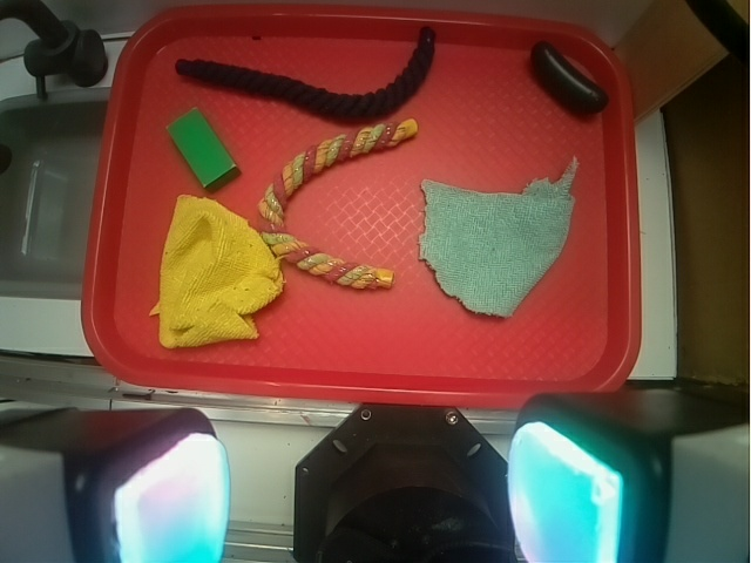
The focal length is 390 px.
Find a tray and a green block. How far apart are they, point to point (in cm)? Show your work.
Tray: pixel (610, 235), depth ≈ 28.4 cm
Green block: pixel (202, 148), depth ≈ 29.1 cm
Difference in the image plane ≈ 31.8 cm
Depth difference = 29.1 − 28.4 = 0.7 cm
Distance = √(difference in the image plane² + depth difference²) = √(31.8² + 0.7²) = 31.8 cm
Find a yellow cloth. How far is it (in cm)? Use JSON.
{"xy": [217, 273], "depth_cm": 27.5}
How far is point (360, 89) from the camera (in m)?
0.30
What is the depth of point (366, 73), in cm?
30.6
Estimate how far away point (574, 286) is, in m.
0.28
